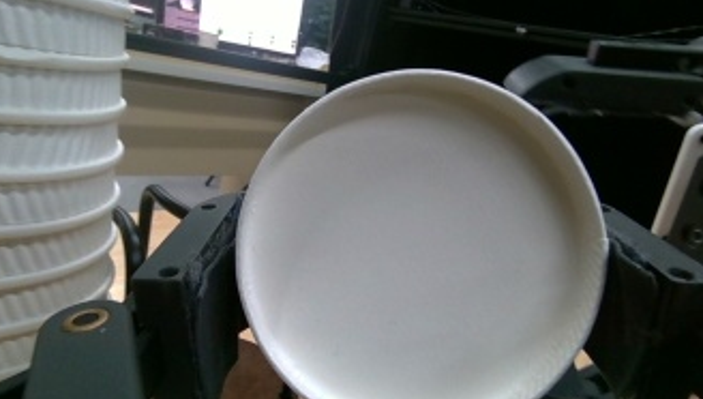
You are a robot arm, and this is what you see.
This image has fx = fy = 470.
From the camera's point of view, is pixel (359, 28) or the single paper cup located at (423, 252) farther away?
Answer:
Pixel (359, 28).
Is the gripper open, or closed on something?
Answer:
Closed on an object
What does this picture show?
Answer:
A dark gripper holds a round white cup-like object between its jaws, with a stack of ribbed white cups on the left and a lit screen in the background.
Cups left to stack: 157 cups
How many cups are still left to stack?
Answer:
There are 157 cups left to stack.
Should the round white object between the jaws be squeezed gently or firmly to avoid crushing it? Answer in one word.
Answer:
Gently
